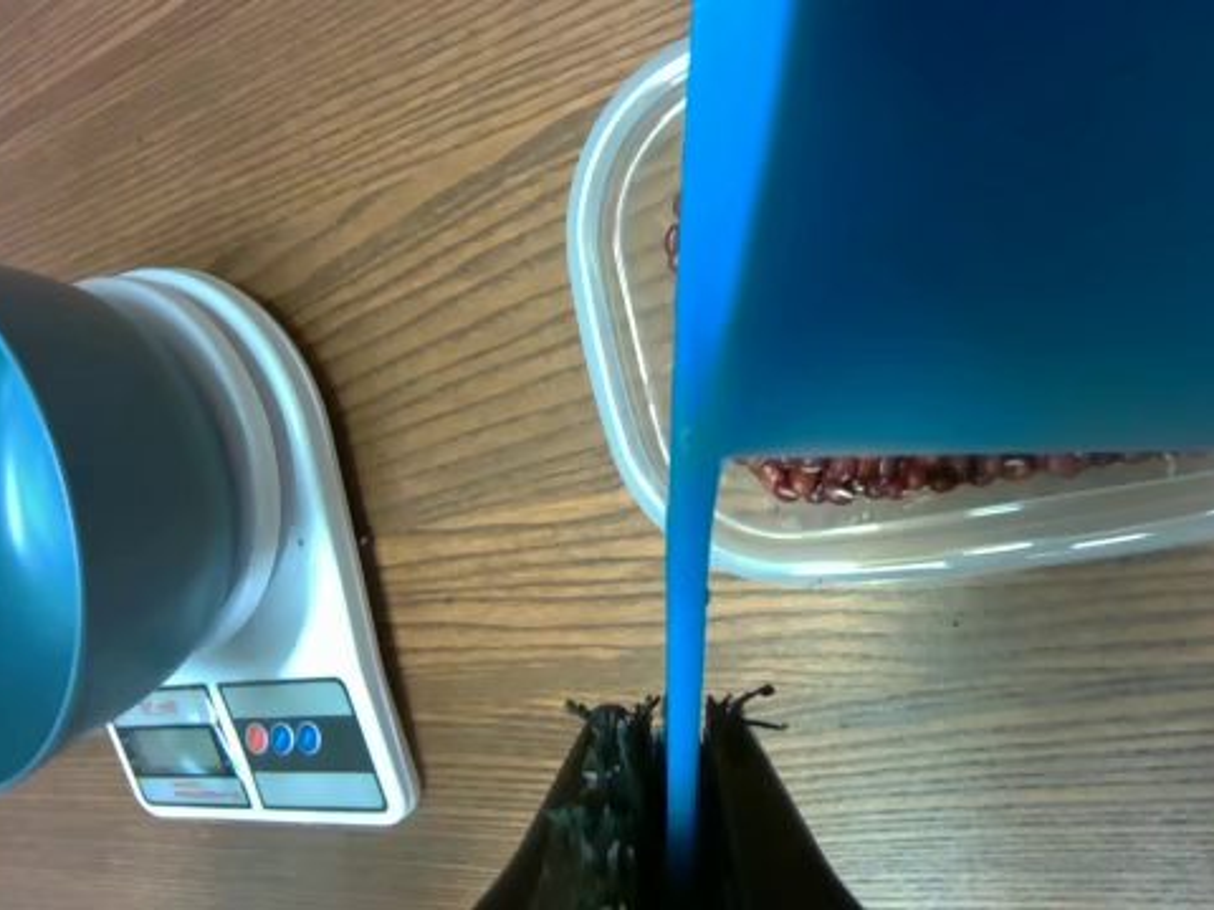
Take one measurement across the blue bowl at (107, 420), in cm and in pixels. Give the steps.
Physical span ≈ 13.2 cm
Opposite edges: (63, 286), (63, 744)
Span in pixels = 744 − 286 = 458 px
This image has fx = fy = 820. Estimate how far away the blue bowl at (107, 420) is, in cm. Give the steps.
Depth = focal length × physical span / span in pixels = 820 × 13.2 / 458 = 23.6 cm
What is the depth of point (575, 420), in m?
0.27
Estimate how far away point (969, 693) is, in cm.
23.1
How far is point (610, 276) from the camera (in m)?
0.18
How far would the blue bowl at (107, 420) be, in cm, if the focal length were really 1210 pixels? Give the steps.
Depth = focal length × physical span / span in pixels = 1210 × 13.2 / 458 = 34.9 cm
